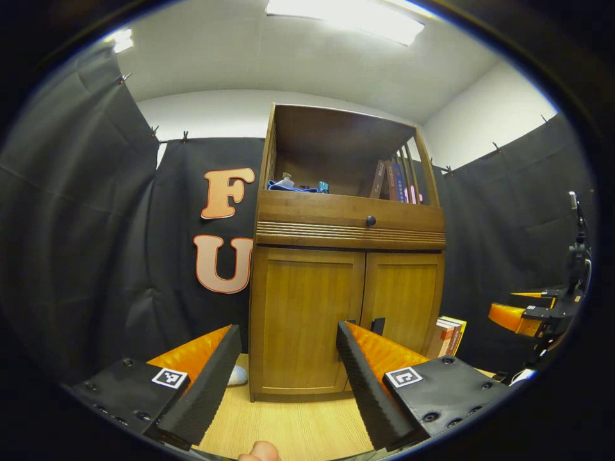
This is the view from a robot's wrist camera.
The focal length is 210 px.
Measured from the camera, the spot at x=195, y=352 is 88mm away.
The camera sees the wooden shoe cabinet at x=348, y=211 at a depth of 511mm.
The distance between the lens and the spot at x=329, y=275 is 485mm.
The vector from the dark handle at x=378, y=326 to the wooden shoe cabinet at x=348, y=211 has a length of 342mm.
